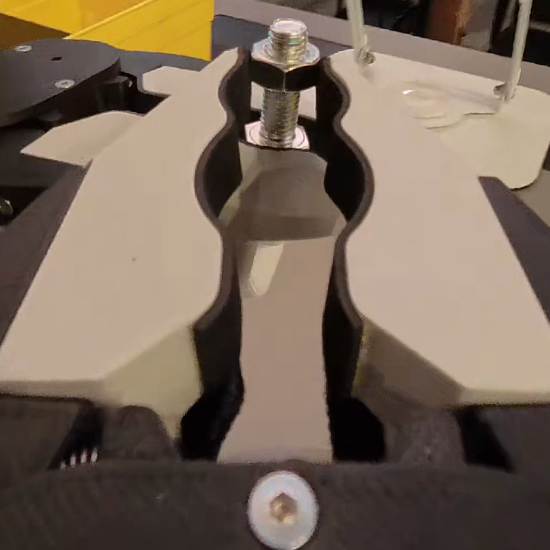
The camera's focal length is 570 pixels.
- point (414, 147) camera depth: 10 centimetres
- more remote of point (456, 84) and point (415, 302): point (456, 84)
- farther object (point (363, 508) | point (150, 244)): point (150, 244)
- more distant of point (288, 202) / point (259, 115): point (259, 115)
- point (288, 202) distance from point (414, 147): 4 centimetres
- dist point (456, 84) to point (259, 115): 42 centimetres
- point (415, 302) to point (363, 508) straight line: 3 centimetres
